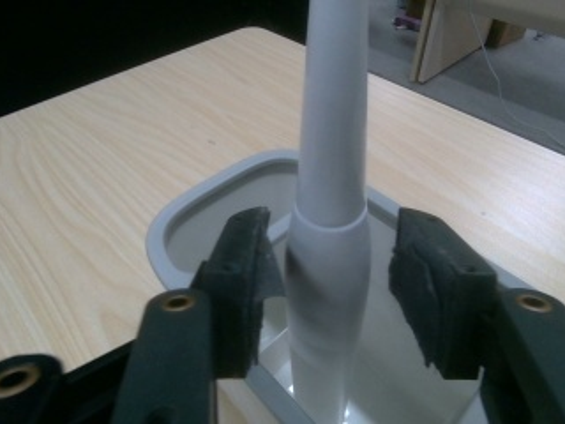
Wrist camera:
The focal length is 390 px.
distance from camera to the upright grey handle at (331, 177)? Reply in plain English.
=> Looking through the camera, the upright grey handle at (331, 177) is about 78 millimetres away.
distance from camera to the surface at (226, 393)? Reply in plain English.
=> Looking through the camera, the surface at (226, 393) is about 204 millimetres away.
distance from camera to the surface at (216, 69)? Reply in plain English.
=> Looking through the camera, the surface at (216, 69) is about 436 millimetres away.
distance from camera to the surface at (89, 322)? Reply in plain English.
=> Looking through the camera, the surface at (89, 322) is about 233 millimetres away.
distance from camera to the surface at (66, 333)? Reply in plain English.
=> Looking through the camera, the surface at (66, 333) is about 229 millimetres away.
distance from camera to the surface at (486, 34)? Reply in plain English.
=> Looking through the camera, the surface at (486, 34) is about 2053 millimetres away.
